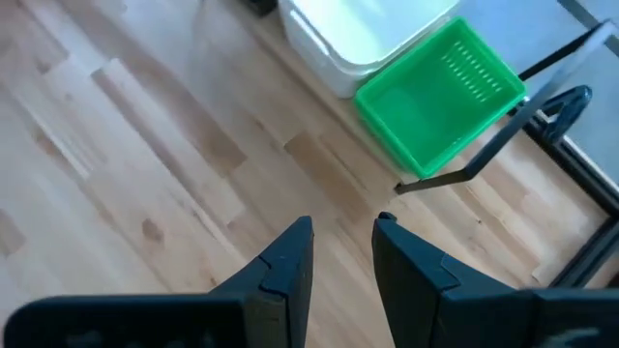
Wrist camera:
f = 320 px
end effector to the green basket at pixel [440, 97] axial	304 millimeters.
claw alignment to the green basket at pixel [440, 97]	145 millimeters right, 9 millimeters up.
